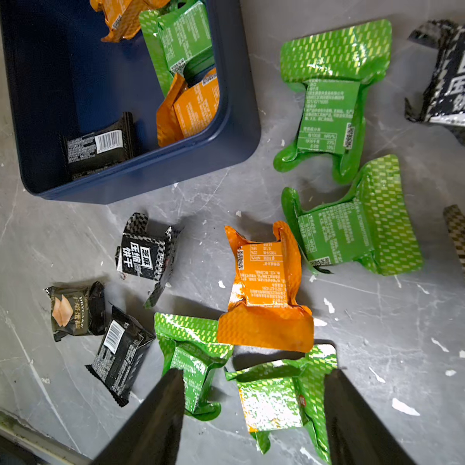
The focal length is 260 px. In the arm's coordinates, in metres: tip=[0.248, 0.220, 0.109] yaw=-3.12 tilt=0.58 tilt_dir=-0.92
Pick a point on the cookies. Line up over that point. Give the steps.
Cookies: pixel (264, 290)
Going straight down, the gripper lands at: (297, 310)
Offset right in the image: about -0.022 m
Offset up in the image: about 0.013 m
Image right, in the arm's axes = (cos(yaw), sin(yaw)) = (cos(-3.12), sin(-3.12)) = (-1.000, -0.022)
Image up, in the arm's axes = (-sin(yaw), cos(yaw)) = (0.022, -1.000)
Move = offset right * image right + offset up * image up = -0.022 * (-1.000, -0.022) + 0.013 * (0.022, -1.000) = (0.022, -0.013) m
Target = tip + move = (0.248, 0.220) + (0.022, -0.013) = (0.270, 0.207) m
Distance to move = sqrt(0.022^2 + (-0.013)^2) = 0.026 m
Lined up to begin with (within 0.02 m)? 0.026 >= 0.02, so no
